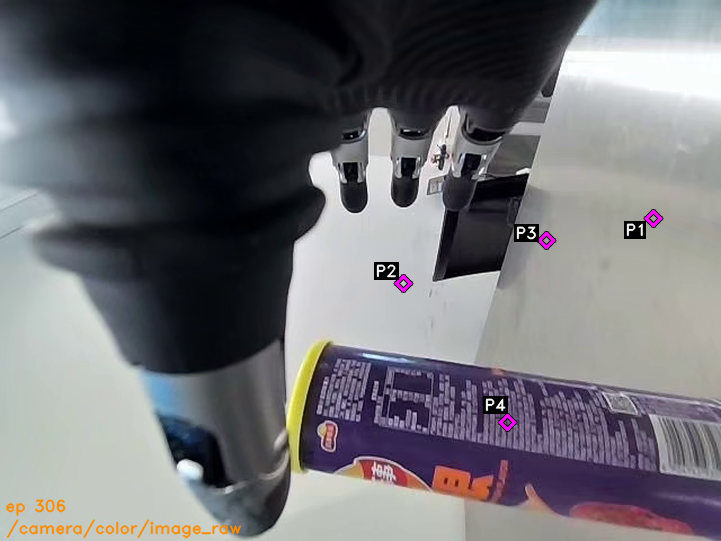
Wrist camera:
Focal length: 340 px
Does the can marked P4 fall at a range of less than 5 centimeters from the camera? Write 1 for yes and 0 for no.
0
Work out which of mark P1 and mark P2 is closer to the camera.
Mark P1.
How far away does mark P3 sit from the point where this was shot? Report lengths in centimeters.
Roughly 45.2 centimeters.
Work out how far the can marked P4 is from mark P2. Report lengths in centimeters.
Roughly 93.3 centimeters.
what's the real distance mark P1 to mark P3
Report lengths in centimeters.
Roughly 21.2 centimeters.
